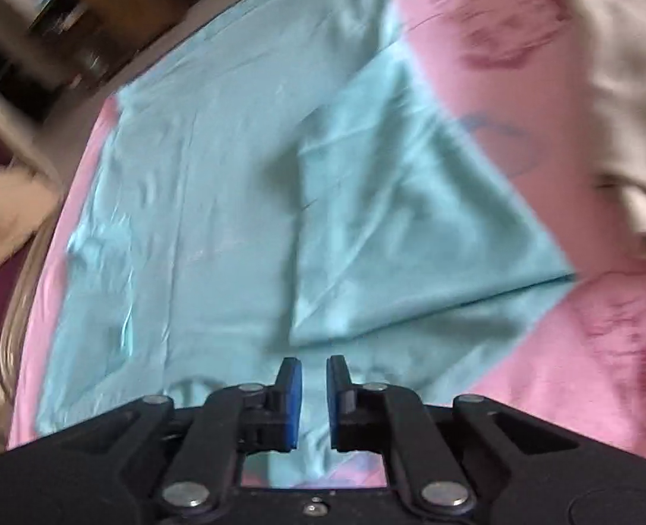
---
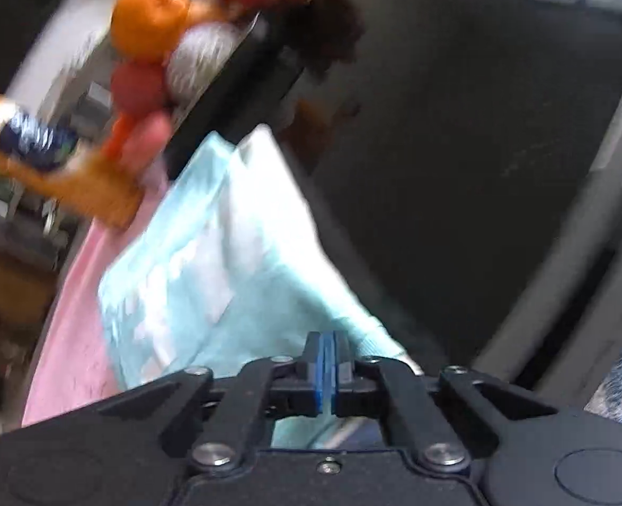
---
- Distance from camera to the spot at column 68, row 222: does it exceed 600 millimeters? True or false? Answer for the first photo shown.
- False
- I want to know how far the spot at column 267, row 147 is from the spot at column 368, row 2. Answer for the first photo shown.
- 158 millimeters
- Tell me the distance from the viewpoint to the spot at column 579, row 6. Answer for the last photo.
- 203 millimeters
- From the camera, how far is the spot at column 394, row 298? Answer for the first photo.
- 192 millimeters
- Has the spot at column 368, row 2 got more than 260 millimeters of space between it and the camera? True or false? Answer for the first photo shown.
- True
